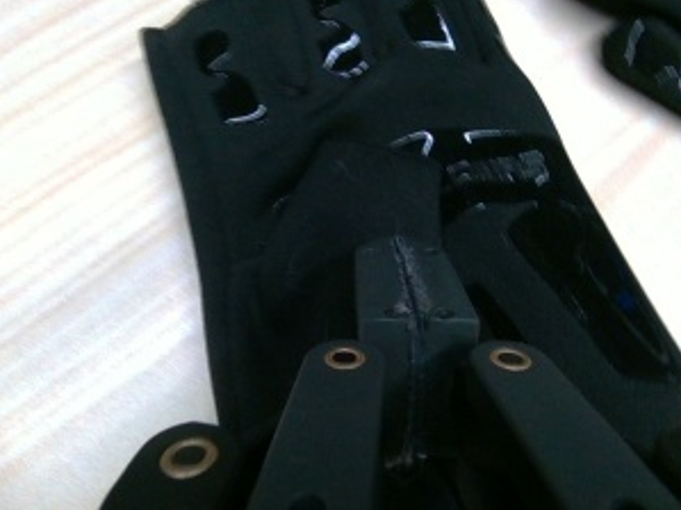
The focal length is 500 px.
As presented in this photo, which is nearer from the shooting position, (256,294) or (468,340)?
(468,340)

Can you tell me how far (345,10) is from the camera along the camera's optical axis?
13.9 centimetres

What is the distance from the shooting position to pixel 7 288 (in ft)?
0.41

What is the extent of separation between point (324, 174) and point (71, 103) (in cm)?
8.5

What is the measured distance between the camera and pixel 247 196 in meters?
0.11

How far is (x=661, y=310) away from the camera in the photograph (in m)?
0.12

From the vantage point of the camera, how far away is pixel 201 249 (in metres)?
0.11

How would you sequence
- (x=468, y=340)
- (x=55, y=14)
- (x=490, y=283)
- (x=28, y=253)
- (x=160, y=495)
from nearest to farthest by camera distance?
(x=160, y=495), (x=468, y=340), (x=490, y=283), (x=28, y=253), (x=55, y=14)

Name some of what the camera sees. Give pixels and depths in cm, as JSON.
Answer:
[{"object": "table", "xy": [5, 258], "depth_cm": 12.8}, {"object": "black glove", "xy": [347, 124], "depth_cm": 12.0}]

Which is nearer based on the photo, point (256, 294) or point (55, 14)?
point (256, 294)

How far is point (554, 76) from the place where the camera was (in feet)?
0.47

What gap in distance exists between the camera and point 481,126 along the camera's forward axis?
11.7 centimetres

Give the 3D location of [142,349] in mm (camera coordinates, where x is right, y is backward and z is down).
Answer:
(-47, -120, 23)

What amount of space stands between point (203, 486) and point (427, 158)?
8.3 centimetres

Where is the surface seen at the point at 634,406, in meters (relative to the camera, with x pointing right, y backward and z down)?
(0.054, -0.089, 0.028)

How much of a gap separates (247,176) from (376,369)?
0.06 metres

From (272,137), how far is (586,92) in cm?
9.2

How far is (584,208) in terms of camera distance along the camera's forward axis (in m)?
0.11
